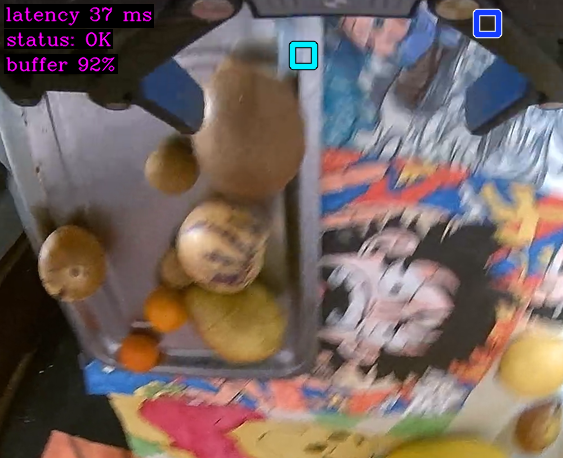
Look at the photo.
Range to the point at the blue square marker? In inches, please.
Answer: 2.3 inches
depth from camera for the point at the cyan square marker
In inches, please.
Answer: 7.3 inches
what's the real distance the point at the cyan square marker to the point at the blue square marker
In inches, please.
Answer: 5.4 inches
